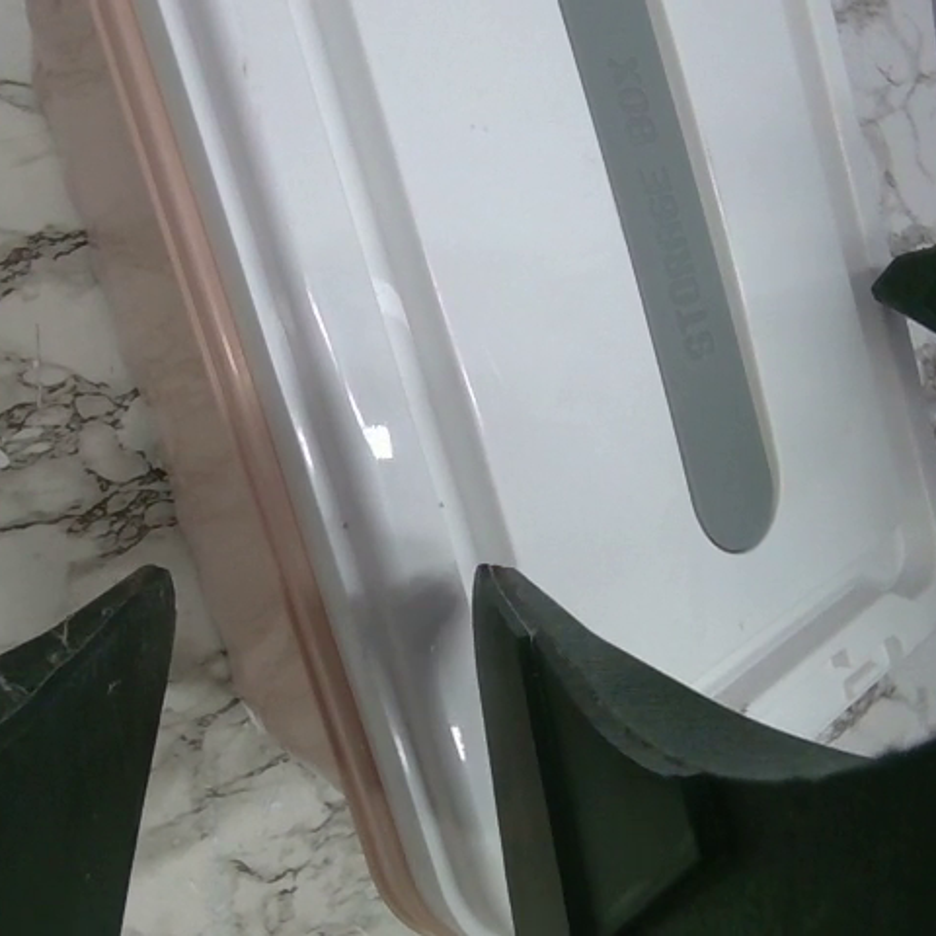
[request] how far ahead along the gripper direction is the white lid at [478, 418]
a) 3.6 centimeters
b) 5.4 centimeters
[reply] a
[request] Does the grey inset strip lie closer than 20 centimeters to the tips of the claw?
a) Yes
b) No
[reply] a
[request] Is the white lid left or right of the robot hand?
a) left
b) right
[reply] b
